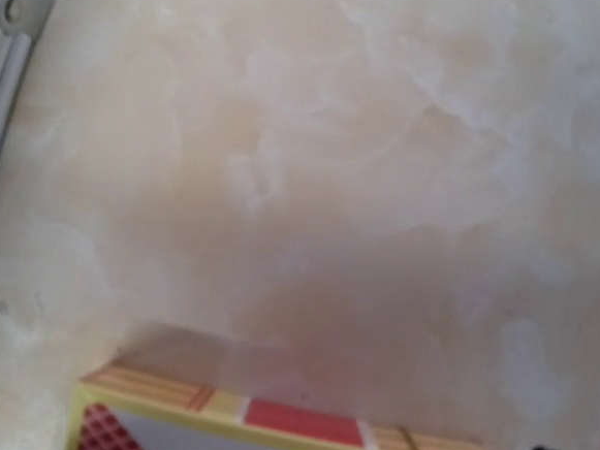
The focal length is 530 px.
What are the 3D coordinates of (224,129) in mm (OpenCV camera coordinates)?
(-18, -23, 123)

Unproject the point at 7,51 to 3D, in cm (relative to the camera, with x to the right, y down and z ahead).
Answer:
(-7.1, -4.2, 11.3)

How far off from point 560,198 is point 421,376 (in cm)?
5.5

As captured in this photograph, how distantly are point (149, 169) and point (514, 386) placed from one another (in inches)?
3.97

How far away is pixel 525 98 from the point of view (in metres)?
0.124

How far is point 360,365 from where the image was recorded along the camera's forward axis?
11.8cm

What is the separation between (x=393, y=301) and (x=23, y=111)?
4.06 inches

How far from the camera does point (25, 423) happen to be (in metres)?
0.115

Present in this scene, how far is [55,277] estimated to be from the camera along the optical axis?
0.119 meters

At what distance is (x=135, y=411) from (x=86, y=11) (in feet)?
0.327

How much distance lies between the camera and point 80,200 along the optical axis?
12.1cm

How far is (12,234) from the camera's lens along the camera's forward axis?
4.72 inches

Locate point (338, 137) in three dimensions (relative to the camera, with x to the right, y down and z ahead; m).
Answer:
(0.009, -0.021, 0.123)

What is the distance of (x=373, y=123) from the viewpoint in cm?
12.3

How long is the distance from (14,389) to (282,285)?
2.79 inches

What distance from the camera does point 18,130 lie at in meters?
0.122

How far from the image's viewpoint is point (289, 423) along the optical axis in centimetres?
10.2

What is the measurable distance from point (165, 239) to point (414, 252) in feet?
0.189
